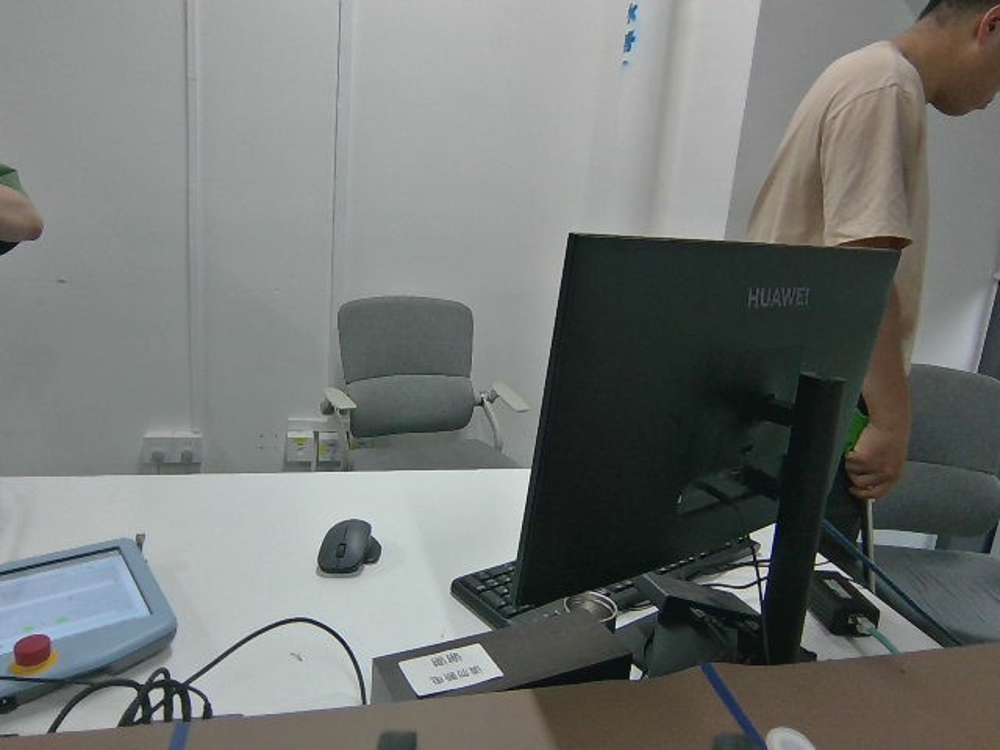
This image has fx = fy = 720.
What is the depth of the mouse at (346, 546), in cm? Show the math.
True size: about 7.2 cm
Edges: (317, 562), (370, 535)
Apparent size = sqrt((370 - 317)^2 + (562 - 535)^2) = 59 px
Distance = focal length * true size / apparent size = 720 * 7.2 / 59 = 87.9 cm
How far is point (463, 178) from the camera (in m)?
2.35
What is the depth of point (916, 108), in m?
1.13
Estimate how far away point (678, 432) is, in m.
0.65
